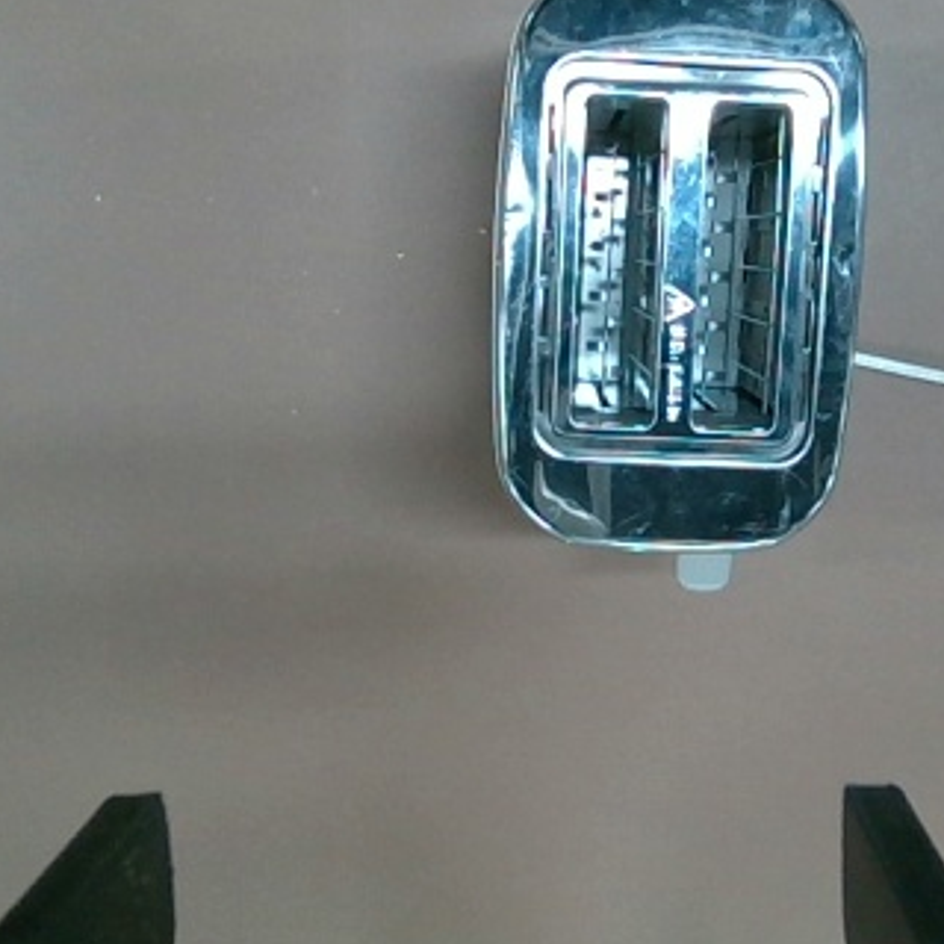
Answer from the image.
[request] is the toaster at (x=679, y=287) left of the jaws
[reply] no
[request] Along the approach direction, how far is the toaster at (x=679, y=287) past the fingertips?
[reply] About 33 cm.
